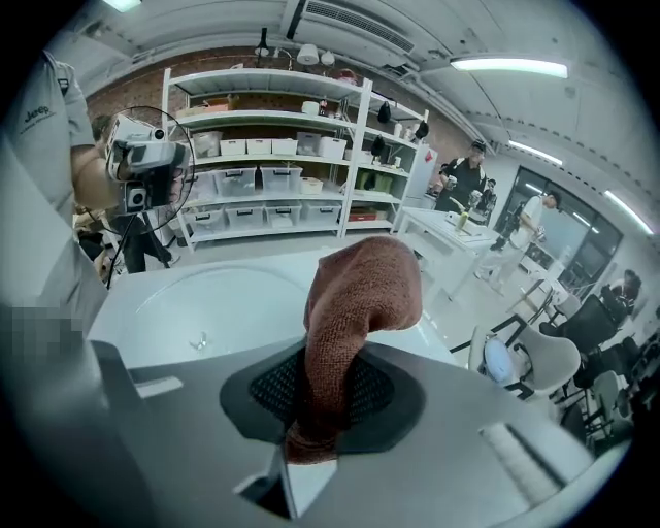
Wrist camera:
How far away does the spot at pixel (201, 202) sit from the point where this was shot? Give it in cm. around 130.6 cm
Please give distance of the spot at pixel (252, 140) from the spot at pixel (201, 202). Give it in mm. around 826 mm
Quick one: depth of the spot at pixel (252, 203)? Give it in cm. around 163.4 cm
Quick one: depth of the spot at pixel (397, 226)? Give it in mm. around 2612 mm
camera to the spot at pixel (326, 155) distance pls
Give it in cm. around 154.2 cm
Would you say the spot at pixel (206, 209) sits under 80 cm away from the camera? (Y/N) N
